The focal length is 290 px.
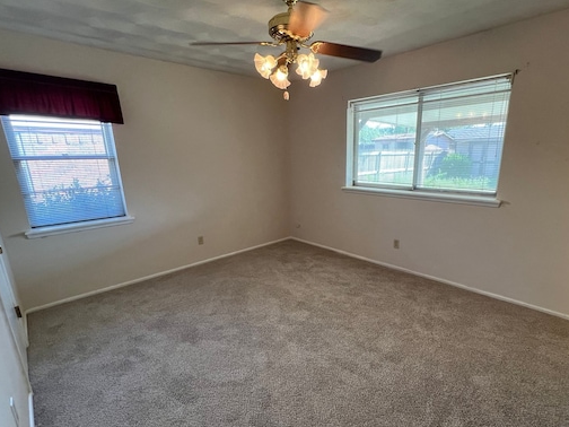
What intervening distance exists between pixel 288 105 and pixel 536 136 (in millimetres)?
3176

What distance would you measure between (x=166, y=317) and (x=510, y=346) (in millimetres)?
2827

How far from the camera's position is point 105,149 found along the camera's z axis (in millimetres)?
3261

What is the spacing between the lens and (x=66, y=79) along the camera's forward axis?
2.90 metres

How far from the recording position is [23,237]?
114 inches

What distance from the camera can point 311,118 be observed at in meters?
4.21

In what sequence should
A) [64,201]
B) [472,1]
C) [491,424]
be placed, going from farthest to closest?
[64,201] → [472,1] → [491,424]

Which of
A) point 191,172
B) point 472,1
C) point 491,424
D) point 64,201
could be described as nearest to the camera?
point 491,424

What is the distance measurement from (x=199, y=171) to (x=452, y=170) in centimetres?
297

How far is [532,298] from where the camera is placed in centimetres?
242

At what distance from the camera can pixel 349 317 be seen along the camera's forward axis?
249 cm

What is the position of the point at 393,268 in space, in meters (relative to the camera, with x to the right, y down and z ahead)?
(1.37, 0.69, 3.49)

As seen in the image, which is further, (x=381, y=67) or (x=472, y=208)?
(x=381, y=67)

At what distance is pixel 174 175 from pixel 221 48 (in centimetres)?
151

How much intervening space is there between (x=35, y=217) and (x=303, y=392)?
2901 mm

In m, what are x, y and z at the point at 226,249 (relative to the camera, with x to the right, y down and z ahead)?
(-0.81, 0.52, 4.30)

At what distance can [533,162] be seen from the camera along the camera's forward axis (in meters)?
2.31

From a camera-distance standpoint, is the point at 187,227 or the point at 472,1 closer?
the point at 472,1

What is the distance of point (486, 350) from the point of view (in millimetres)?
1941

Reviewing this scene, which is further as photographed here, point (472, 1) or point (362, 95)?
point (362, 95)

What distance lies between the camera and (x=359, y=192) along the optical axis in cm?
377

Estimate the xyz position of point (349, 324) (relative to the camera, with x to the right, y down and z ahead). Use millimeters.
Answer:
(562, 950, 2394)

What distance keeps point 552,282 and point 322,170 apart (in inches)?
113
